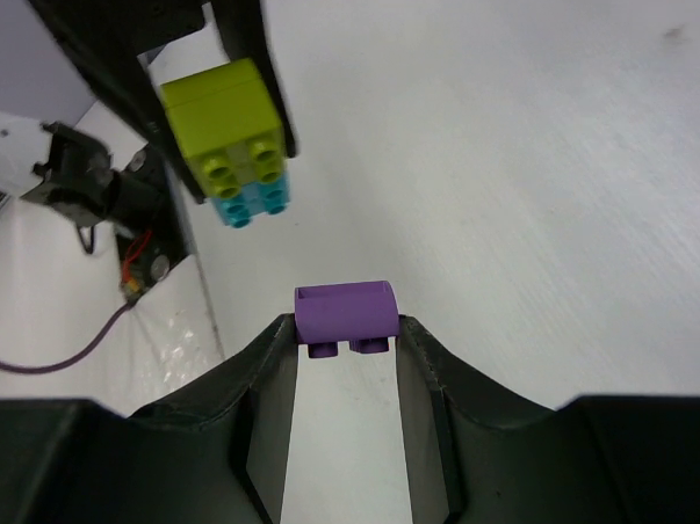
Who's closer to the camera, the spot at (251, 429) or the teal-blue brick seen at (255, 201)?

The spot at (251, 429)

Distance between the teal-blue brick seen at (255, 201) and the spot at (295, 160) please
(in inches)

11.3 inches

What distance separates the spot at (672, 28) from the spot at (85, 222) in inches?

21.4 inches

